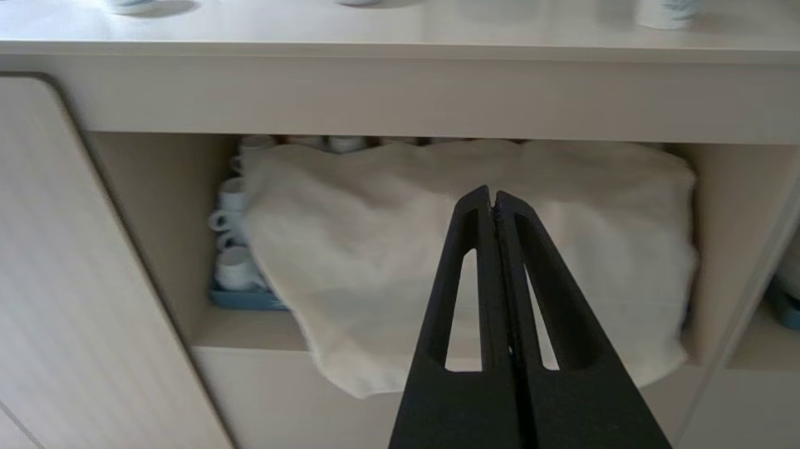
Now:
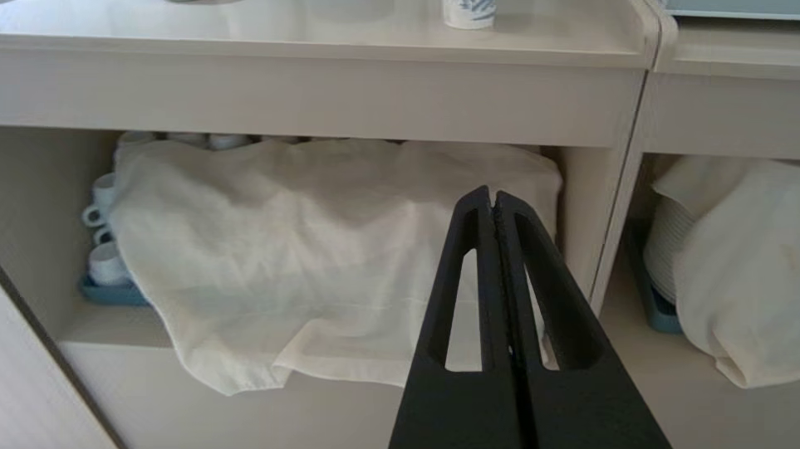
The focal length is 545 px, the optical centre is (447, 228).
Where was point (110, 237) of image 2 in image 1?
[234, 242]
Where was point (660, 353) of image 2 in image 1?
[793, 350]
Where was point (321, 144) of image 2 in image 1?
[448, 146]
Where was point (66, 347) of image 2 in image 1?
[199, 351]
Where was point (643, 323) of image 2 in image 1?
[772, 320]
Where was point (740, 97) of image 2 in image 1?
out of view
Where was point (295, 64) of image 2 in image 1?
[500, 66]
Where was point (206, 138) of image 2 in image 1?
[325, 141]
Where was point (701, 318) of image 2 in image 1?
out of view
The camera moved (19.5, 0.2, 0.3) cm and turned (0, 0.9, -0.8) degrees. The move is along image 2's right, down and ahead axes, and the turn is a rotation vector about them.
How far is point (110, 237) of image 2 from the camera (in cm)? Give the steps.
Same point in image 1: (234, 242)
Lens distortion: small
Without the rotation = (234, 242) rotated by (0, -0.9, 0.8) degrees = (224, 239)
Disparity in x = 224 - 110 = 114 px
Pixels from centre = 224 - 447 = -223 px
Depth = (focal length * move right - pixels from centre * move ahead) / disparity = (545 * 19.5 - (-223) * 0.3) / 114 = (10627.5 - (-66.9)) / 114 = 10694.4 / 114 = 93.8 cm
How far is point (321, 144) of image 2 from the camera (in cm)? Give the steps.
Same point in image 1: (448, 146)
Lens distortion: small
Without the rotation = (448, 146) rotated by (0, -0.9, 0.8) degrees = (441, 146)
Disparity in x = 441 - 321 = 120 px
Pixels from centre = 441 - 447 = -6 px
Depth = (focal length * move right - pixels from centre * move ahead) / disparity = (545 * 19.5 - (-6) * 0.3) / 120 = (10627.5 - (-1.8)) / 120 = 10629.3 / 120 = 88.6 cm
